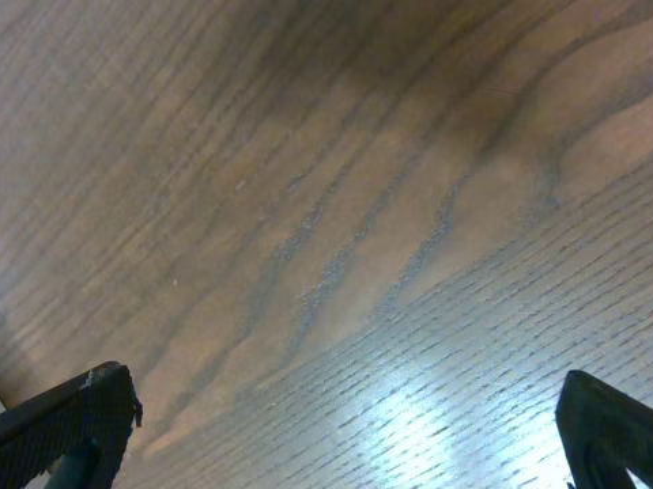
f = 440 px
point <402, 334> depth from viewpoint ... 0.173 m
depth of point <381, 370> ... 0.179 m
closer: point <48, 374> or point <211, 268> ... point <211, 268>
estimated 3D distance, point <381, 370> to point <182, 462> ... 0.114 m
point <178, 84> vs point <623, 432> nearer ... point <623, 432>
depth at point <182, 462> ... 0.217 m
